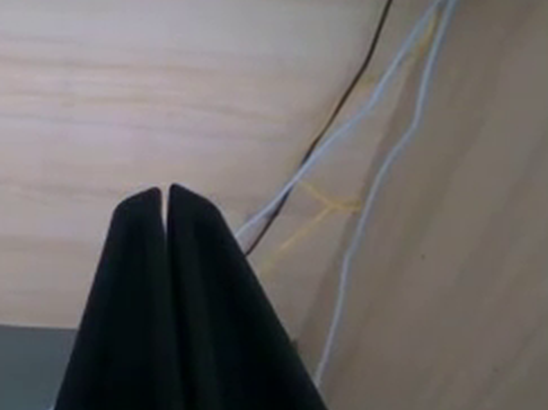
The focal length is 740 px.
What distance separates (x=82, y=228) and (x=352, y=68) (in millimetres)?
418

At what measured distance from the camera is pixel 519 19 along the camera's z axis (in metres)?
0.743

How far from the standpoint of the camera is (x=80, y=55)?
84.8cm

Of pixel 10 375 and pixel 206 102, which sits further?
pixel 10 375

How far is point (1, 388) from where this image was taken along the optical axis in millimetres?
1039

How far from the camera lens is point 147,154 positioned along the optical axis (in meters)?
0.954

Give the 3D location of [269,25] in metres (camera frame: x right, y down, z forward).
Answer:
(-0.011, -0.198, 0.863)

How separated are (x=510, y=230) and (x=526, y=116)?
0.101 m

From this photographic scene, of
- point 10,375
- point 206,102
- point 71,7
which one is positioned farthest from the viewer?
point 10,375

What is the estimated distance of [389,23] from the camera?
2.864 ft

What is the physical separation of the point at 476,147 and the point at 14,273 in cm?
66.0

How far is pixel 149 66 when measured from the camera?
0.873 metres

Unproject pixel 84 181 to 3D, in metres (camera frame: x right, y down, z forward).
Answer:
(-0.254, -0.030, 0.971)

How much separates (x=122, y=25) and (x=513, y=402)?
542mm

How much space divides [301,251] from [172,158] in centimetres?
24.8

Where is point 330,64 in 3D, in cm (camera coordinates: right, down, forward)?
(5.7, -16.0, 90.9)

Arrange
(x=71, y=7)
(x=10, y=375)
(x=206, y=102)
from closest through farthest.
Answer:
(x=71, y=7) → (x=206, y=102) → (x=10, y=375)

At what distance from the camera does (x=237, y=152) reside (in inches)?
38.41

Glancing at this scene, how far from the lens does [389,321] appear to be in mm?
924

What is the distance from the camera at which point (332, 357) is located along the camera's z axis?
42.45 inches

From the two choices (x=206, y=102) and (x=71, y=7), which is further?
(x=206, y=102)

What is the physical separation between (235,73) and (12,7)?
0.876 feet
